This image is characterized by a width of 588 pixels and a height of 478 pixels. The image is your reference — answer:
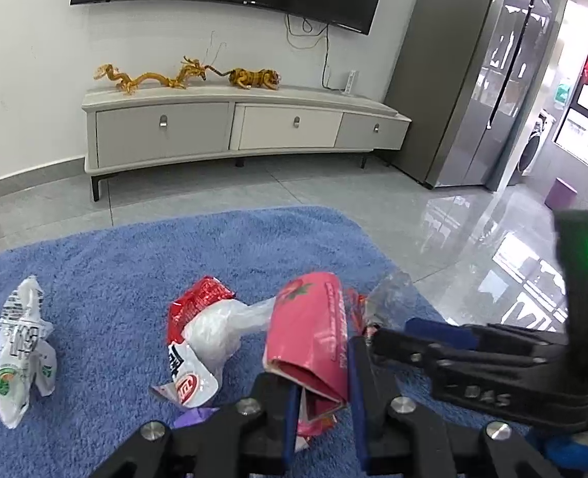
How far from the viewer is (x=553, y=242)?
1.90 m

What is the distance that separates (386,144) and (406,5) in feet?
3.35

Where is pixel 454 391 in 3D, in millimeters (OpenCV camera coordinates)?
(71, 68, 116)

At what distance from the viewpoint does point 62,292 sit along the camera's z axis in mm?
213

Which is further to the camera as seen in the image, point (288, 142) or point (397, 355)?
point (288, 142)

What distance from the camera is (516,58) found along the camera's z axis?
1.48m

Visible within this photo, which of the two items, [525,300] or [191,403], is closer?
[191,403]

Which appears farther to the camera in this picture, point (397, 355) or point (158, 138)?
point (158, 138)

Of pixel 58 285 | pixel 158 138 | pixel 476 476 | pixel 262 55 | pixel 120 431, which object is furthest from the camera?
pixel 262 55

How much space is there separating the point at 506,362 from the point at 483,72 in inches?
76.32

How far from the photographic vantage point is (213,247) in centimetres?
29.7

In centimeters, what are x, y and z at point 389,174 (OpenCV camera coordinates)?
(61.0, -42.8, 195.5)

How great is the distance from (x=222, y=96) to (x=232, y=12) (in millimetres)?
479

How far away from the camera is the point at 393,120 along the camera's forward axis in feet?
5.86

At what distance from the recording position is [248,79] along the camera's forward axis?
1332mm

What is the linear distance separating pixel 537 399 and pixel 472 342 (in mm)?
98

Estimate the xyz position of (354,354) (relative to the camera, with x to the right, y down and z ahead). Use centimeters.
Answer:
(2.1, 4.0, 10.4)

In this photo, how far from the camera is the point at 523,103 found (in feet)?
6.15

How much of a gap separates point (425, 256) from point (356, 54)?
1.31 metres

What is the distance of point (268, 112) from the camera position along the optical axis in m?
1.35

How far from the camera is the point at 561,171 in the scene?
8.807 feet

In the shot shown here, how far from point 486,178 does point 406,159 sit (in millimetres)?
877

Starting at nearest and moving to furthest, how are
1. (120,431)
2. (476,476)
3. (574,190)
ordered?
(476,476) → (120,431) → (574,190)
